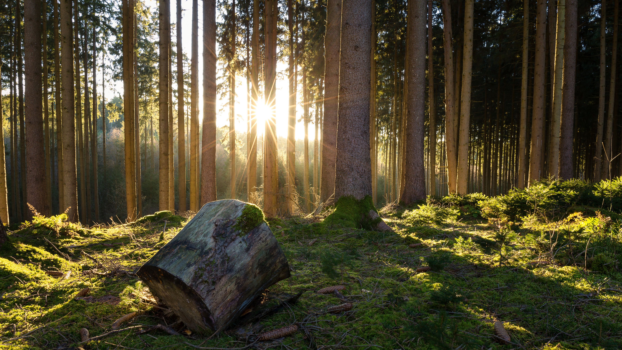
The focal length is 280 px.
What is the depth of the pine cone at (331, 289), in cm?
288.1
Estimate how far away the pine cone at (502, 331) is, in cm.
197.4
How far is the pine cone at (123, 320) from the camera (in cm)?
232.2
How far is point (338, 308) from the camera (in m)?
2.47
